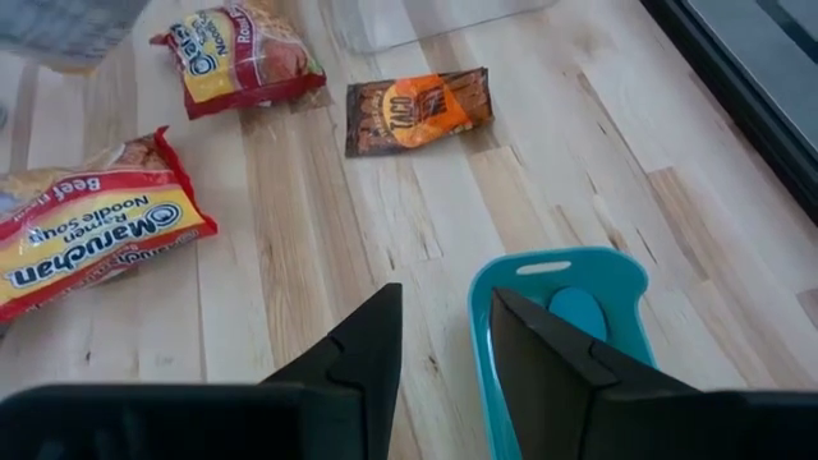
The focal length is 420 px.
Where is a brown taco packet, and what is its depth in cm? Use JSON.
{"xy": [418, 110], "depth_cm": 34.8}
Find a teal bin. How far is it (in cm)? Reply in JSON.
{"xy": [619, 279], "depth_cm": 24.7}
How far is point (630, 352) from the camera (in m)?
0.25
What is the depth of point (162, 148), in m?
0.32
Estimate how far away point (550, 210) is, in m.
0.32
